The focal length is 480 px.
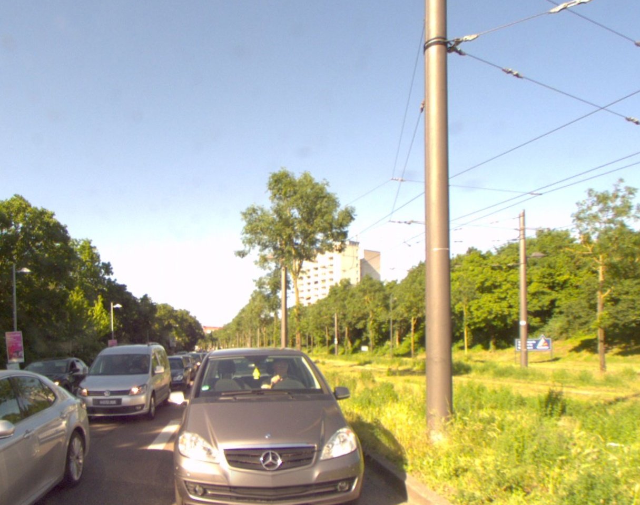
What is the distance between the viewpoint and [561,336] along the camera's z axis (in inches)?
1965

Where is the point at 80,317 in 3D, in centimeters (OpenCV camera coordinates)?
(-1980, 490, 3634)

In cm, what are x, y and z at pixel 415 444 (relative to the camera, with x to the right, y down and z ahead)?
(123, 254, 645)

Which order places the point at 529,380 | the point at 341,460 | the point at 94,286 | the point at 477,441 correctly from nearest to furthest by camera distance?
the point at 341,460
the point at 477,441
the point at 529,380
the point at 94,286

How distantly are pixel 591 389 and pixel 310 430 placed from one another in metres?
16.2

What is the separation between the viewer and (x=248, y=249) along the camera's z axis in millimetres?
21138

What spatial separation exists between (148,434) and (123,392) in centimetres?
126

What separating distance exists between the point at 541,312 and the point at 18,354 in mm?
56547

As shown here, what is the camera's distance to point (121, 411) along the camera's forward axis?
9.20 meters

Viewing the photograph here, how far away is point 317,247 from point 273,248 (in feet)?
12.3

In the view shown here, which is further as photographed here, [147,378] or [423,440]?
[147,378]

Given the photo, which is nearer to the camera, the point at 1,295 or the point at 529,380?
the point at 529,380

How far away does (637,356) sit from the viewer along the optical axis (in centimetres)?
3945

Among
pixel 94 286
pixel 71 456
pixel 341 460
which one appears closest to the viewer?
pixel 341 460

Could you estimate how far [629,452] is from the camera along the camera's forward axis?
20.8ft

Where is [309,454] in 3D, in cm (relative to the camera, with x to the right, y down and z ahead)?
(-9, 174, 403)

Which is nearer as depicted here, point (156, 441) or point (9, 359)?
point (156, 441)

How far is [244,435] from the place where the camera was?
13.4 ft

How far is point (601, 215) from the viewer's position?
2316 centimetres

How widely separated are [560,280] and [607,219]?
3146 centimetres

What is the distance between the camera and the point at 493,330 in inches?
2167

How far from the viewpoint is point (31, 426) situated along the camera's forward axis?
4012 millimetres

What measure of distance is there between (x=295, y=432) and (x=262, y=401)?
1.48m
